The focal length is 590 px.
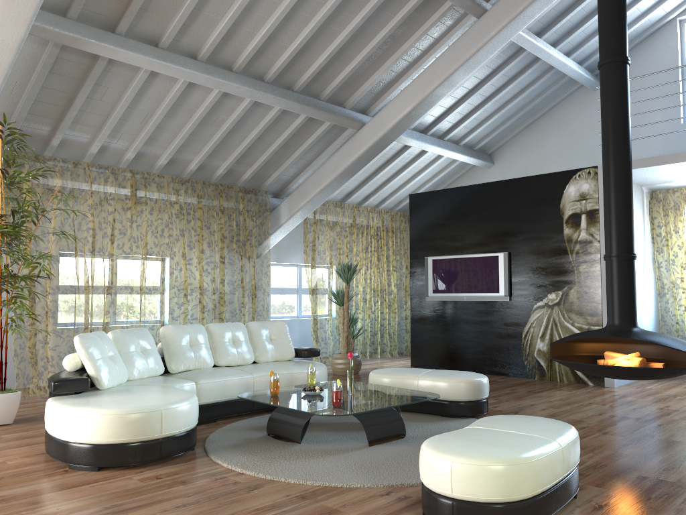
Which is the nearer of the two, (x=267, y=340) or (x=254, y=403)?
(x=254, y=403)

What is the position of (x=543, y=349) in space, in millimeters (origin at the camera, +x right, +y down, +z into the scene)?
(2519, 1156, 7459)

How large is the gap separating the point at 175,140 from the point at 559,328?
5.18 metres

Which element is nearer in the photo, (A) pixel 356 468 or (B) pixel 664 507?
(B) pixel 664 507

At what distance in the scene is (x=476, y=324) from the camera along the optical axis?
26.7 feet

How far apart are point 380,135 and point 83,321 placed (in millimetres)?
7348

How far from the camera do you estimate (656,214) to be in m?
12.7

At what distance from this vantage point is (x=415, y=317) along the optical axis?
8.87 metres

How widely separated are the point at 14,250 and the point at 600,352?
510 cm

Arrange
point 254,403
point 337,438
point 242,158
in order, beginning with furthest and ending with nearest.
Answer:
1. point 242,158
2. point 254,403
3. point 337,438

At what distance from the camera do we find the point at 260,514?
2.88 m

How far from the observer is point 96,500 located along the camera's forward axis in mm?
3079

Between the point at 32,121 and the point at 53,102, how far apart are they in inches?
13.8

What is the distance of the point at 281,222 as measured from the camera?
28.4ft

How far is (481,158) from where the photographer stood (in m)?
9.67

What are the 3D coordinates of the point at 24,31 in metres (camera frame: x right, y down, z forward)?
(-2.39, -1.69, 4.45)

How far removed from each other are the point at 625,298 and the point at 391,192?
5.79 meters

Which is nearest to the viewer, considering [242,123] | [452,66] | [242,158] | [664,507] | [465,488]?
[465,488]

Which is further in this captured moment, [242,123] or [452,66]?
[242,123]

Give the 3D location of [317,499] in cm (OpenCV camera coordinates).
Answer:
(-13, 126, 308)

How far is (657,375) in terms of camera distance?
4.44 m

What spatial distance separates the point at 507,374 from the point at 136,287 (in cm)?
759

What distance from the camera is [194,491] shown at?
3.21 m
